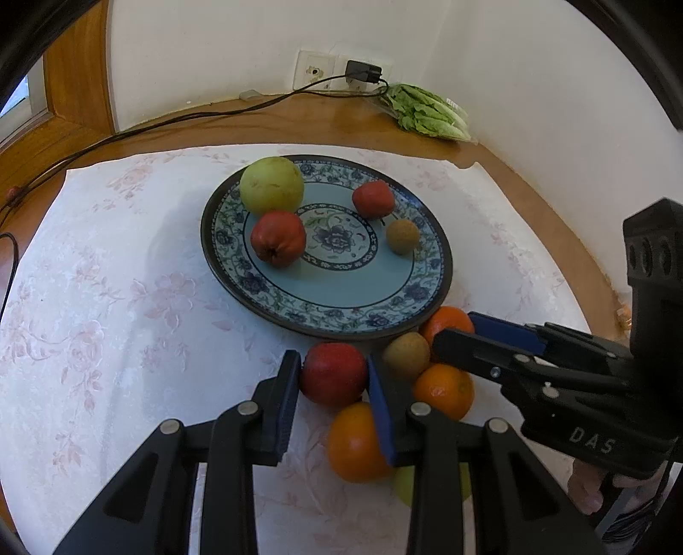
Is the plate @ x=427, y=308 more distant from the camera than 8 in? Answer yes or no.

no

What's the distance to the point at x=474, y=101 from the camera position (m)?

about 0.481 m

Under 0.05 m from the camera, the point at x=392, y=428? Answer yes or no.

no

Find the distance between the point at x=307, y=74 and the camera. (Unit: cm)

about 37.8 cm

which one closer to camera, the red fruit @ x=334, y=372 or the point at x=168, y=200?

the red fruit @ x=334, y=372

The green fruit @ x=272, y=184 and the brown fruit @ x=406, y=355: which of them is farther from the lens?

the green fruit

